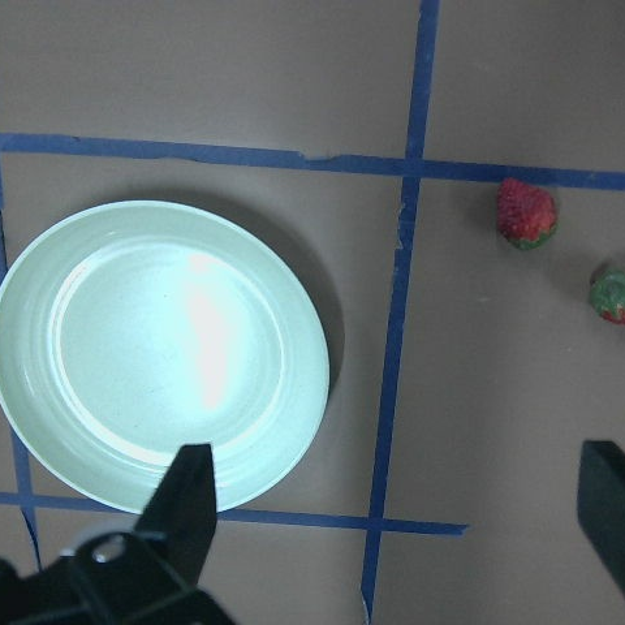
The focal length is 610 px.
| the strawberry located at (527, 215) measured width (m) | 0.030 |
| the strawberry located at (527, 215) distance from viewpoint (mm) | 320 |
